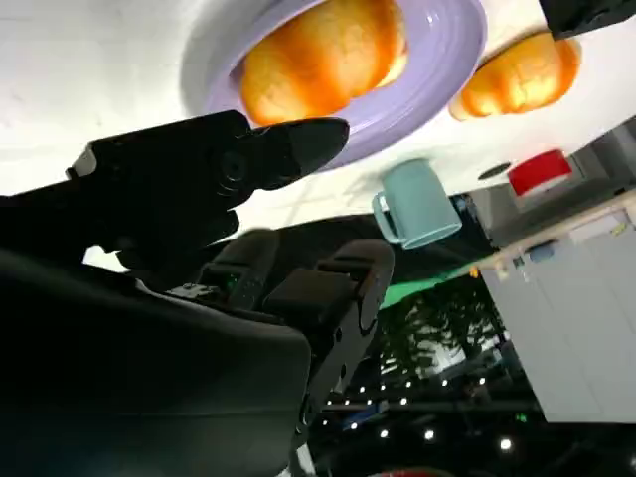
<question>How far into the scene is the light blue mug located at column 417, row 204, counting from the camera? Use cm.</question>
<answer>around 46.3 centimetres</answer>
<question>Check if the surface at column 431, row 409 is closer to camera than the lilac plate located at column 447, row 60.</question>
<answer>no</answer>
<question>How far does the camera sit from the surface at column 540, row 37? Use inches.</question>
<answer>around 11.8 inches</answer>
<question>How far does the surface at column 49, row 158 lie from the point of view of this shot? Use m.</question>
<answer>around 0.253 metres</answer>
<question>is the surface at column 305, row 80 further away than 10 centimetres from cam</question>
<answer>yes</answer>
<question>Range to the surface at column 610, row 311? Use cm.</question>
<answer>around 204.7 centimetres</answer>
